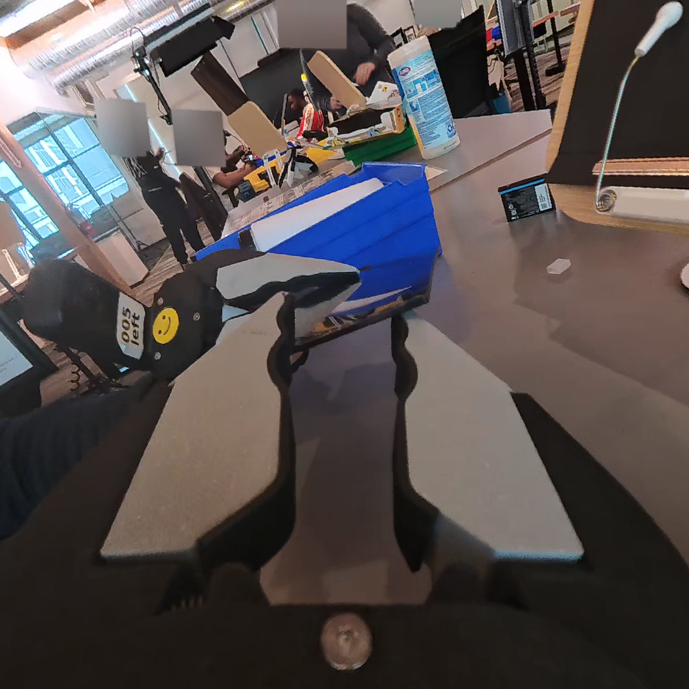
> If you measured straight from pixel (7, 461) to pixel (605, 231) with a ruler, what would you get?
About 22.9 in.
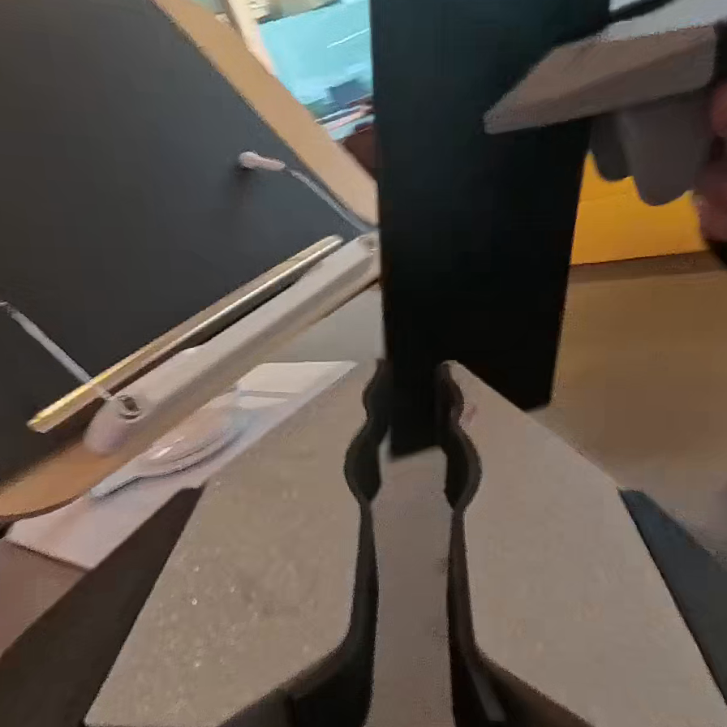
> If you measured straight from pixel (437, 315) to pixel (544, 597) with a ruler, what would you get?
About 6.1 in.
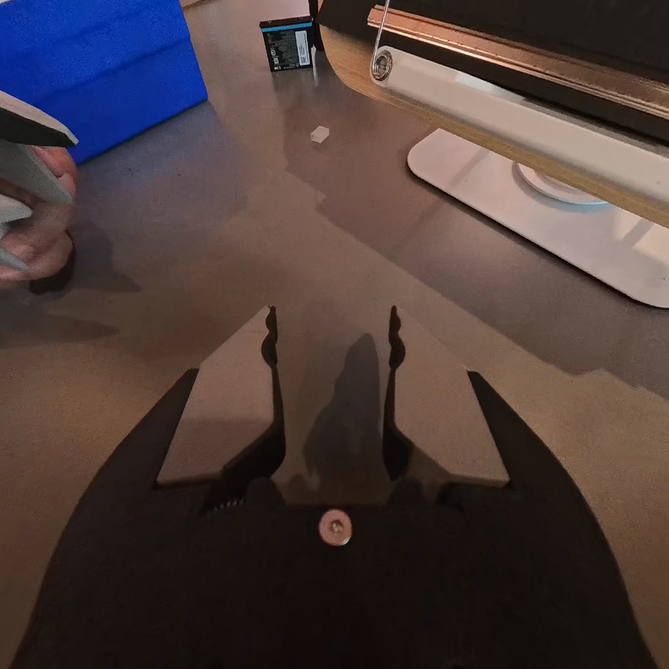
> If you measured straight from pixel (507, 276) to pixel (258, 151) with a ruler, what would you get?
About 9.8 in.
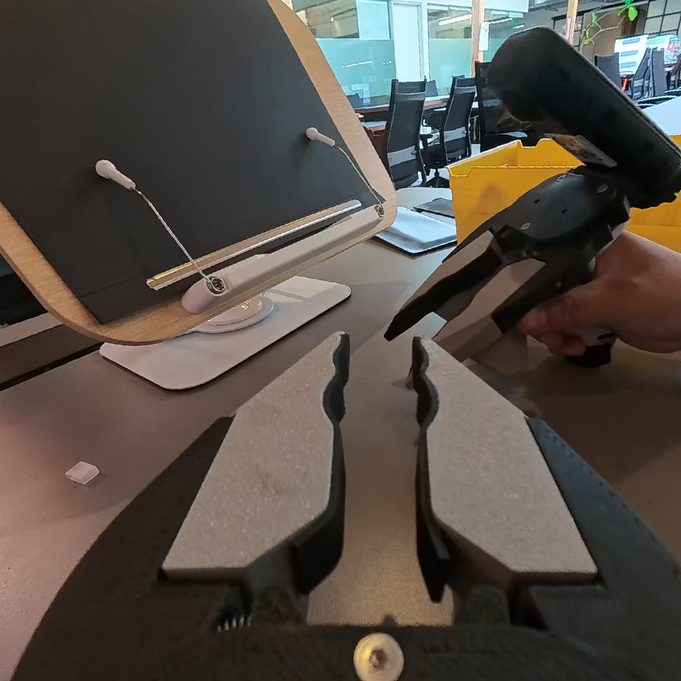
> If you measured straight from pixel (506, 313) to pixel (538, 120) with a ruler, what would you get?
About 3.9 in.
